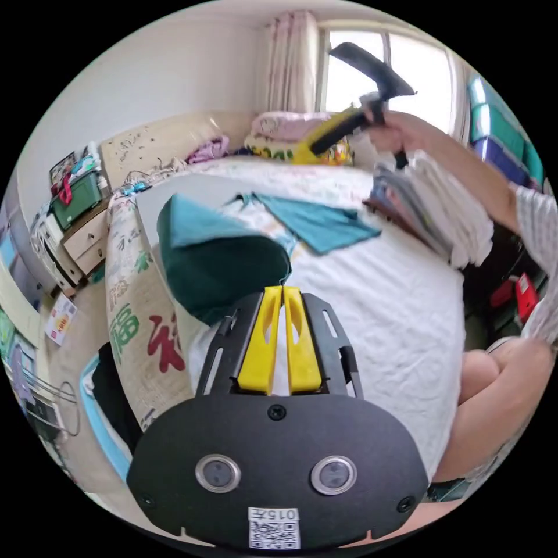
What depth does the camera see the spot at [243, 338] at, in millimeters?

Its depth is about 79mm.

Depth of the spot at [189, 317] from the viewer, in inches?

That's 7.7in.

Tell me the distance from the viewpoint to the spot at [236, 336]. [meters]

About 0.080m from the camera.

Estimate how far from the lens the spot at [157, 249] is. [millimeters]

Around 301mm.

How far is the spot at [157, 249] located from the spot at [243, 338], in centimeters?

Just about 35.5cm.

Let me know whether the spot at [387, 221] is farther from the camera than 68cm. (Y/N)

N.

